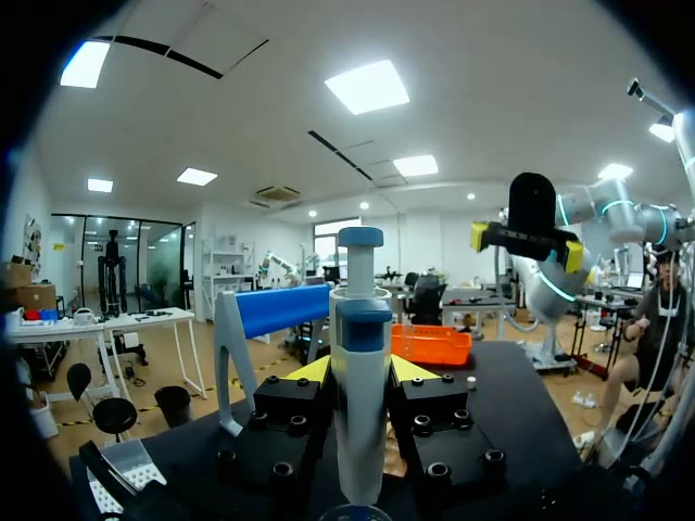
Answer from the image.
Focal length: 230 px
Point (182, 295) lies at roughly four hundred forty-eight centimetres from the camera.
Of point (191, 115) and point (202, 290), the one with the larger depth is point (202, 290).
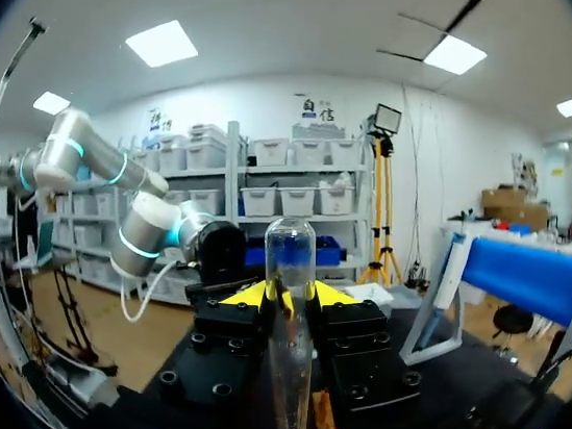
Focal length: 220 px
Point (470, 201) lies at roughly two hundred twenty-eight centimetres from the camera.
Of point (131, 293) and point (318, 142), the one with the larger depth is point (131, 293).
